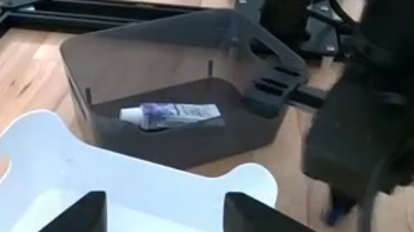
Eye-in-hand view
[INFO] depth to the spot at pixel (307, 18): 56.8 cm
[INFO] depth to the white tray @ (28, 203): 33.9 cm
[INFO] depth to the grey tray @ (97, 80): 45.3 cm
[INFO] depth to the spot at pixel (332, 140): 26.4 cm
